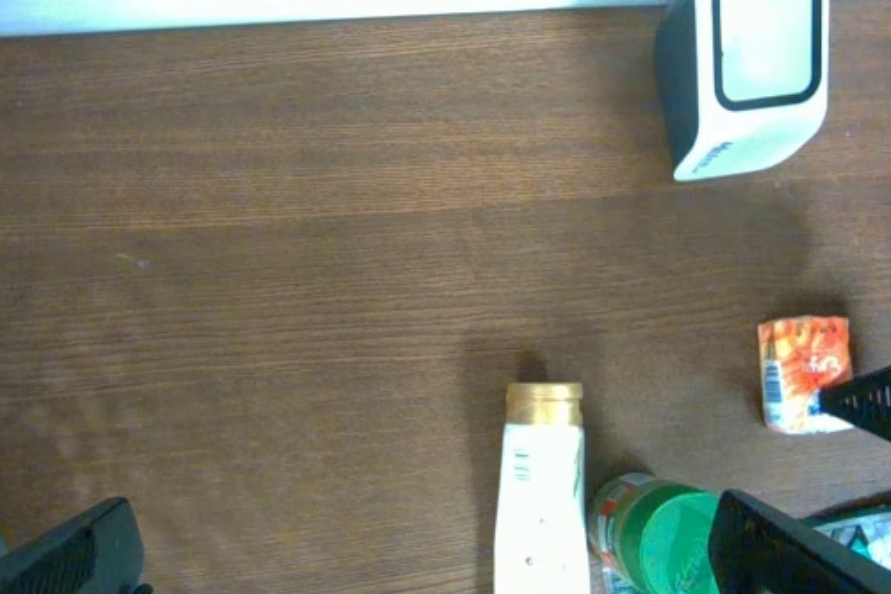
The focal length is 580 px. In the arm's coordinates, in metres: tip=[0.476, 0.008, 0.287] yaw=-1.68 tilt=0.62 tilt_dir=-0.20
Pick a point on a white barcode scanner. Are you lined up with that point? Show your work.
White barcode scanner: pixel (742, 47)
Where the gripper would land if lowered vertically: (397, 442)
Error right in the image ≈ 0.209 m
Error up in the image ≈ 0.245 m
Image right, in the arm's axes = (cos(yaw), sin(yaw)) = (cos(-1.68), sin(-1.68)) = (-0.109, -0.994)
Image up, in the arm's axes = (-sin(yaw), cos(yaw)) = (0.994, -0.109)
Move = error right · image right + error up · image up = 0.209 · (-0.109, -0.994) + 0.245 · (0.994, -0.109) = (0.221, -0.234) m
Target = tip + move = (0.476, 0.008) + (0.221, -0.234) = (0.697, -0.226) m
Distance to move = √(0.221² + (-0.234)²) = 0.322 m
Lined up (within 0.02 m)? 0.322 ≥ 0.02, so no
